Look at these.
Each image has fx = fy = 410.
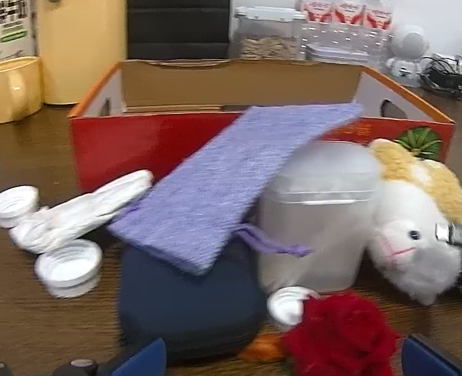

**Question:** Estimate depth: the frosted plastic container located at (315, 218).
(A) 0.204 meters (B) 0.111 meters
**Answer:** A

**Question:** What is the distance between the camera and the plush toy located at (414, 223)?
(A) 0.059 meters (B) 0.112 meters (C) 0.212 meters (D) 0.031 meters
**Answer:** C

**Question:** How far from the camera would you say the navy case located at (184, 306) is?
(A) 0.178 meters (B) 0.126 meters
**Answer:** A

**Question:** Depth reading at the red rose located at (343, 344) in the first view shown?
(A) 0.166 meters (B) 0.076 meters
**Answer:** A

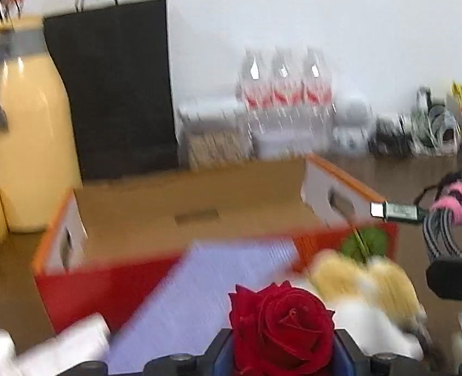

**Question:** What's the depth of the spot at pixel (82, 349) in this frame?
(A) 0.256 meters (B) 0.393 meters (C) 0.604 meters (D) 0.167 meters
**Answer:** A

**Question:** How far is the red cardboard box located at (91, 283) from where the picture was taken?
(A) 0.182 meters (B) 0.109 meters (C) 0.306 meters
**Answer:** C

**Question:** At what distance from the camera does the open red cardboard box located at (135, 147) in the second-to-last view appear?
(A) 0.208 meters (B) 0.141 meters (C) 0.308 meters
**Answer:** C

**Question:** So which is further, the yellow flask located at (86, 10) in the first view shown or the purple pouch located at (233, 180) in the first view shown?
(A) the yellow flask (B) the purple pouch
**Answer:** A

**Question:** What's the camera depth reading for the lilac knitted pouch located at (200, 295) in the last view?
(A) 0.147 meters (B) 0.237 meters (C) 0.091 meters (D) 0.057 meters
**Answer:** B

